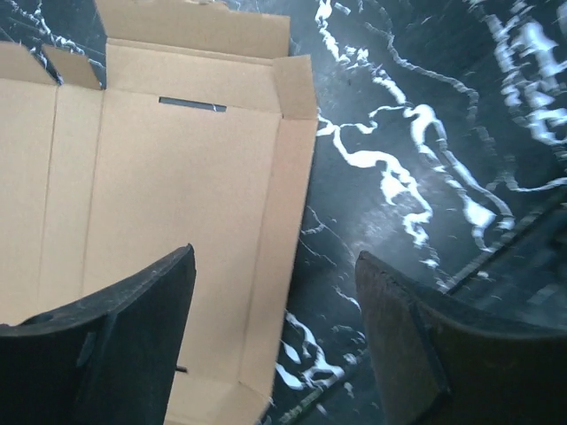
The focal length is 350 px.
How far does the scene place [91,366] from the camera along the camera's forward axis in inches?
2.79

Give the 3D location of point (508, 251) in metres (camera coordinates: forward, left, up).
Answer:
(0.237, -0.160, -0.025)

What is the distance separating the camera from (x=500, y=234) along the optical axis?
237mm

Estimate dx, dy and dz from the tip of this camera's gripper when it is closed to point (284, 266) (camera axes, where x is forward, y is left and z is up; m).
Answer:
(0.101, -0.007, -0.018)

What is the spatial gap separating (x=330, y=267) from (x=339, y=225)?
3.1 cm

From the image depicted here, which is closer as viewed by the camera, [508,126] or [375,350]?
[375,350]

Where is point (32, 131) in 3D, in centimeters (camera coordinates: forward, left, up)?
(25.7, 18.3, 6.2)

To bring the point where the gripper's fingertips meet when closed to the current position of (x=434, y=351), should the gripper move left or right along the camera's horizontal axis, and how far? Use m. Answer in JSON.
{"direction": "right", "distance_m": 0.036}

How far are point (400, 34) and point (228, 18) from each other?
4.51 inches

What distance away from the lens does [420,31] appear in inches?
9.05

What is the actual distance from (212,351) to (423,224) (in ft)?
0.59

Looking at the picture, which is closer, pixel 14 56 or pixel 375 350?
pixel 375 350

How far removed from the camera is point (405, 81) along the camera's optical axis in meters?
0.23

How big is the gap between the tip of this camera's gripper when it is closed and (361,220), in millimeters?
113

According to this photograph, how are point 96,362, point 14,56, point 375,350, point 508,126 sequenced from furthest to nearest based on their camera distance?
1. point 14,56
2. point 508,126
3. point 375,350
4. point 96,362

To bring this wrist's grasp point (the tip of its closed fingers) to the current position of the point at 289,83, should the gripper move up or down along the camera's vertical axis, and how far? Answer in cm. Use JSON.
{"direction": "up", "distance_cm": 10.7}

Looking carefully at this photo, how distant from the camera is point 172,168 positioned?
0.25 metres

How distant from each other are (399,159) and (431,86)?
0.05m

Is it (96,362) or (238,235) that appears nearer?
(96,362)

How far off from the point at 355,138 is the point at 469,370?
19.6cm

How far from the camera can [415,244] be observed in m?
0.24

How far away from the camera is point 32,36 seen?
25.1 centimetres

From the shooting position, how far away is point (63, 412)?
2.58 inches

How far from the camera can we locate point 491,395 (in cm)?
5.8

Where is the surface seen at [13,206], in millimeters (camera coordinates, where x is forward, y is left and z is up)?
(263, 202, 6)

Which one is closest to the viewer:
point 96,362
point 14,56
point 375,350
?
point 96,362

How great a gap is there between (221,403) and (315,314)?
9.8 cm
